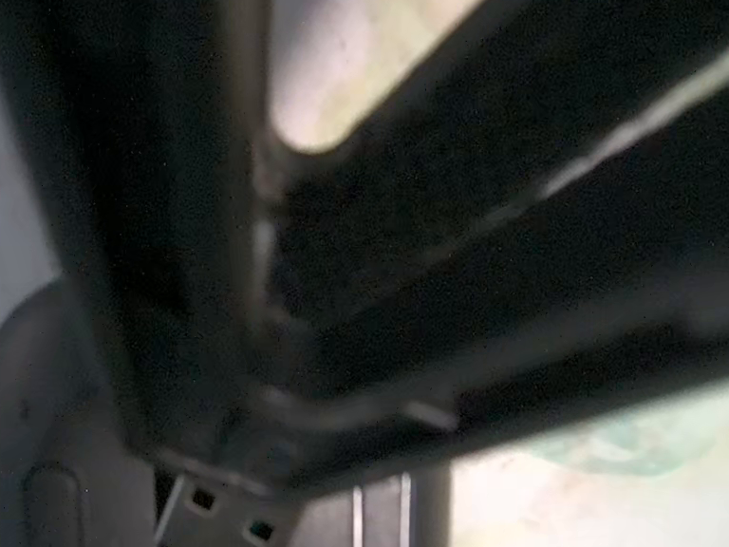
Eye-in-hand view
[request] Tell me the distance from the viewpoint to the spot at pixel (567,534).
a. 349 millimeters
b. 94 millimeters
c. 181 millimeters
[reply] b
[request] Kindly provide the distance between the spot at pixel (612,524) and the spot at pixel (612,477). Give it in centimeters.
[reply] 0.7 centimeters
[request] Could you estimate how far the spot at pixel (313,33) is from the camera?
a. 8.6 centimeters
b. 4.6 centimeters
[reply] a
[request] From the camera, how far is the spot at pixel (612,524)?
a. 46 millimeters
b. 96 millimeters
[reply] b
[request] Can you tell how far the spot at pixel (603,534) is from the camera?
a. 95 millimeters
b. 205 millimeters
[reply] a
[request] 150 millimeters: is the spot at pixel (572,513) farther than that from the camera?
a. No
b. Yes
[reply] a
